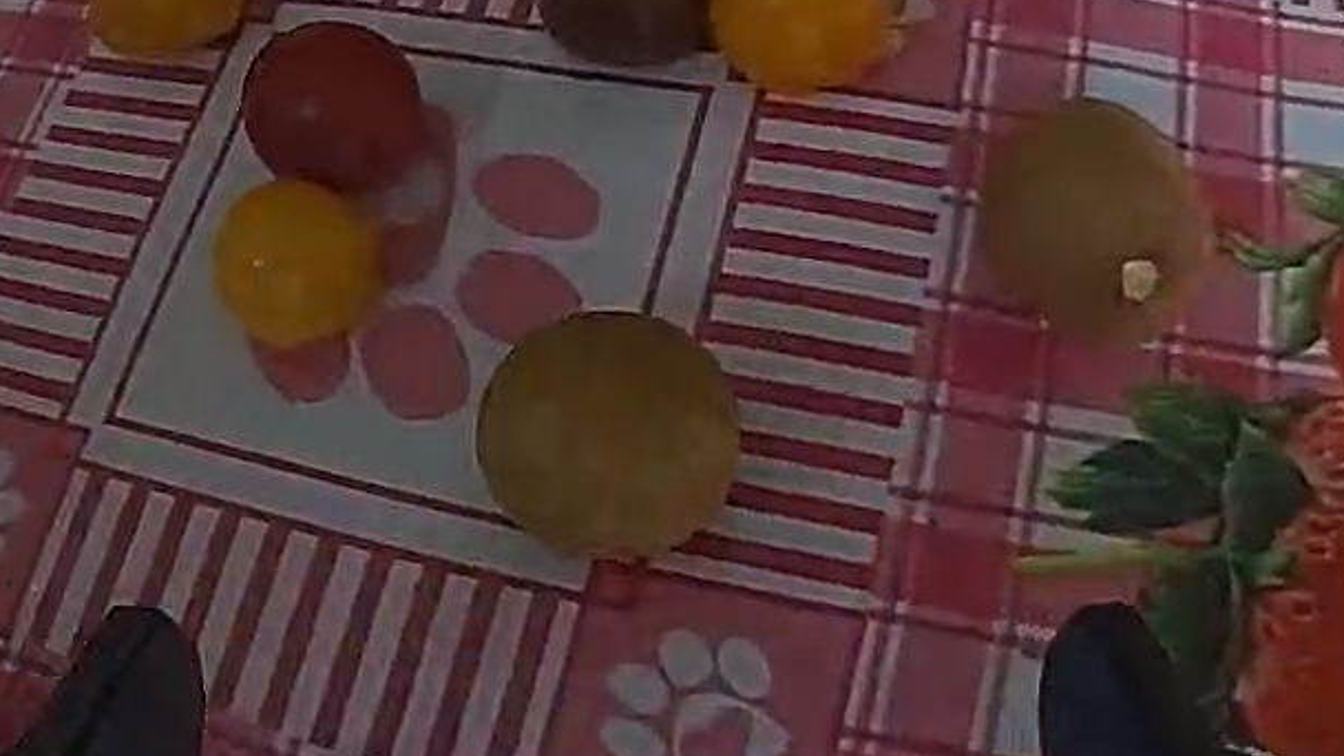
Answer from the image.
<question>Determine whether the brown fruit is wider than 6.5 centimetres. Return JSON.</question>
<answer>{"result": false}</answer>
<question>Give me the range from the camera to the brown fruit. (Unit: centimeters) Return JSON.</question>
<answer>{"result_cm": 13.2}</answer>
